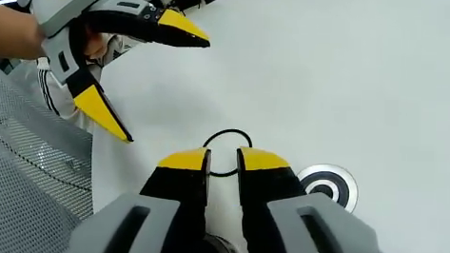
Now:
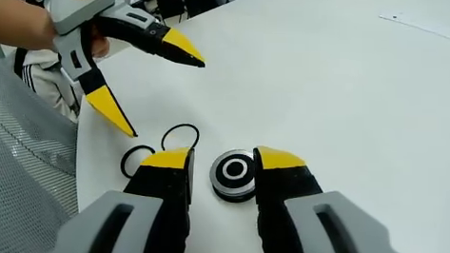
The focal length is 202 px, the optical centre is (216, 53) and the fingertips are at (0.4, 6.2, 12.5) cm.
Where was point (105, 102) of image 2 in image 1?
[94, 104]
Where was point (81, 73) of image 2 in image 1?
[68, 75]
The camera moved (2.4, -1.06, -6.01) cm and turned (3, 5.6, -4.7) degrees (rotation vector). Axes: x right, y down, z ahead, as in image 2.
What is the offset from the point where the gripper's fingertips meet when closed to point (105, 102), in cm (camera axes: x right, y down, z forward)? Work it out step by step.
Same point in image 1: (94, 104)
Lens distortion: too large to triangulate
Depth ≈ 13.8 cm
Right of the camera ≈ -8.8 cm
Down from the camera ≈ 3.8 cm
Offset = (right, down, depth) − fingertips = (-8.8, 3.8, 13.8) − (0.4, 6.2, 12.5) = (-9.2, -2.4, 1.3) cm
Between the fingers? no
